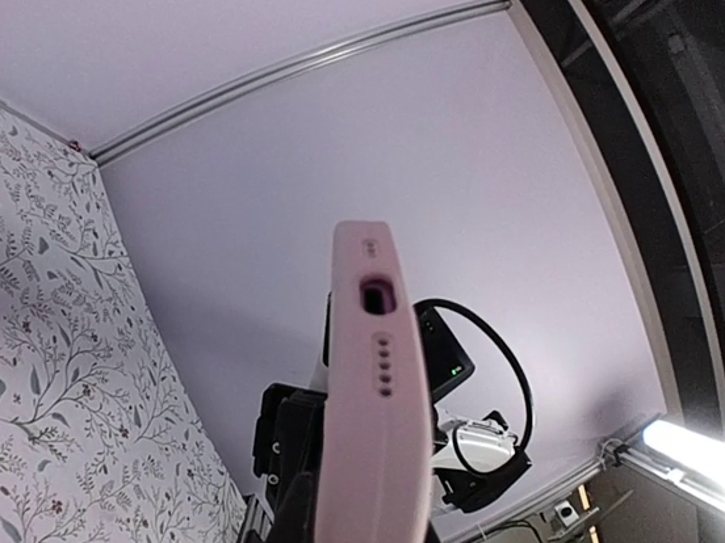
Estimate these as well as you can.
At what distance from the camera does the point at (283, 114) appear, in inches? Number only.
32.0

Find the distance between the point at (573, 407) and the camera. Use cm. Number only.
86.6

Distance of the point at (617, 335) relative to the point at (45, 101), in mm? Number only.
1166

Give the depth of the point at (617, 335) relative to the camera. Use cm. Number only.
88.0

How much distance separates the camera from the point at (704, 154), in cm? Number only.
186.7

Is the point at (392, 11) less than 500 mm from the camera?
no

